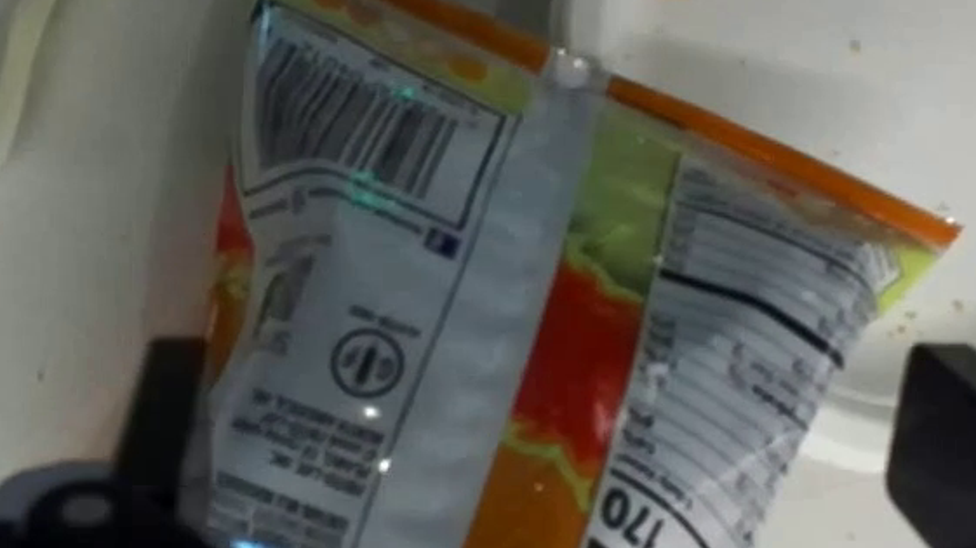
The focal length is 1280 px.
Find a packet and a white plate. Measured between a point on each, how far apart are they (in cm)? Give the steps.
Packet: pixel (557, 280), depth ≈ 18.1 cm
White plate: pixel (975, 16), depth ≈ 24.9 cm
Offset across the image ≈ 10.7 cm
Depth offset = 24.9 - 18.1 = 6.8 cm
Distance = √(offset across the image² + depth offset²) = √(10.7² + 6.8²) = 12.7 cm
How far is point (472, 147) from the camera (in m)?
0.195
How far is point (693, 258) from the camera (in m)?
0.188
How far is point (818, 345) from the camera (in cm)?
18.5
